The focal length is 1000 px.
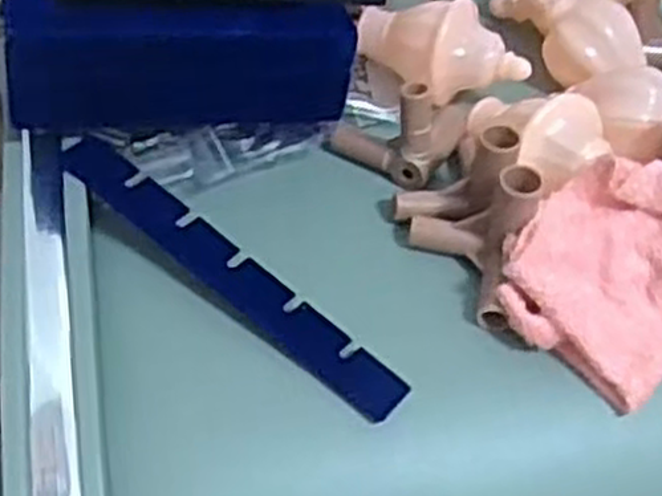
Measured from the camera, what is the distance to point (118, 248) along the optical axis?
1.471 feet

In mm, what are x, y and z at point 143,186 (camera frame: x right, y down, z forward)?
(-82, -27, 439)

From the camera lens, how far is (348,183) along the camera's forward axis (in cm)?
49.7

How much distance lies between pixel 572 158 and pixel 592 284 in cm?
5.9

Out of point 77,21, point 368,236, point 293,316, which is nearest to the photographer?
point 293,316

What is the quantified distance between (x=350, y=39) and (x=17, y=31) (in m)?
0.149

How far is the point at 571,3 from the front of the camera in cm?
52.8

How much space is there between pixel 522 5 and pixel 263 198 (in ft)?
0.648

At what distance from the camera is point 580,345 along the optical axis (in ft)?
1.330

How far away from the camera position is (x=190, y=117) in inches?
18.99

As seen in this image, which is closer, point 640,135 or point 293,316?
point 293,316

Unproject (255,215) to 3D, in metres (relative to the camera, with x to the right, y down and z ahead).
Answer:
(-0.037, -0.016, 0.495)

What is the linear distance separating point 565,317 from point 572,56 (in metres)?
0.179

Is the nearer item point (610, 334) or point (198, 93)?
point (610, 334)

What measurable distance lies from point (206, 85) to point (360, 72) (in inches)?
3.57

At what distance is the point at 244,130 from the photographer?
18.99 inches

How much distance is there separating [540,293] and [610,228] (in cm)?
5.2

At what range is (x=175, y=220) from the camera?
1.411ft

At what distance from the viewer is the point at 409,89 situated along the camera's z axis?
0.455 metres

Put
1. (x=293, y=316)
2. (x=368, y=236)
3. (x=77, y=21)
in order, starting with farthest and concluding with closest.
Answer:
1. (x=368, y=236)
2. (x=77, y=21)
3. (x=293, y=316)

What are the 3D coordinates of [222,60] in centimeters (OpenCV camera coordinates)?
(-5.2, -8.9, 47.4)

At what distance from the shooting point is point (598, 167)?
0.434m
